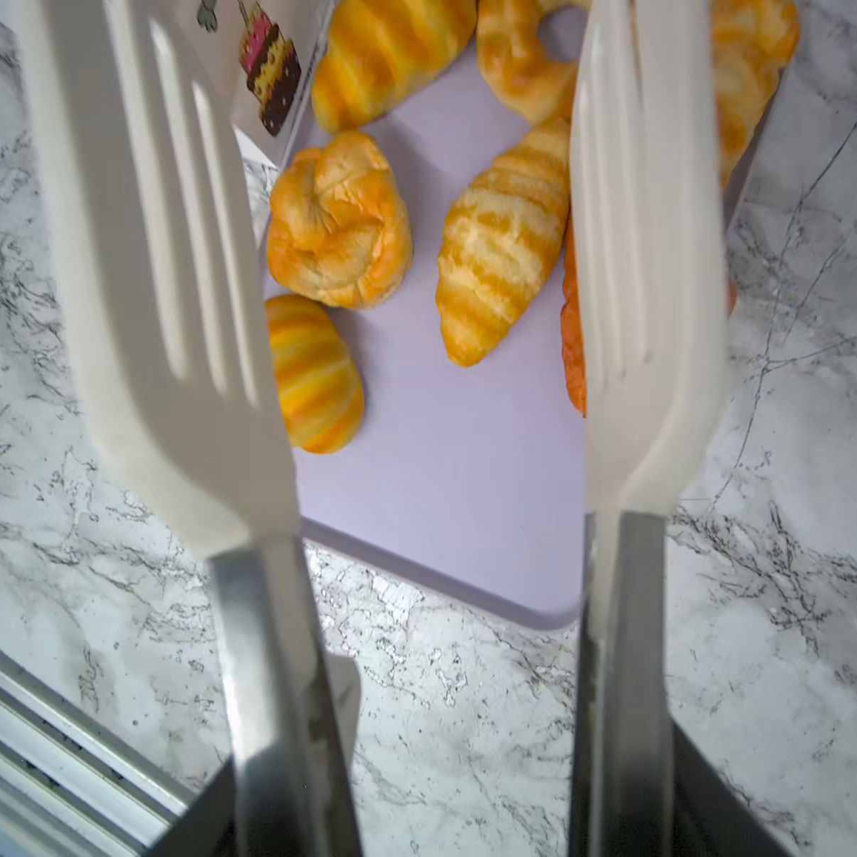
Input: How much jaw opening does the striped croissant seen at 506,218 require?
Output: 2.6 in
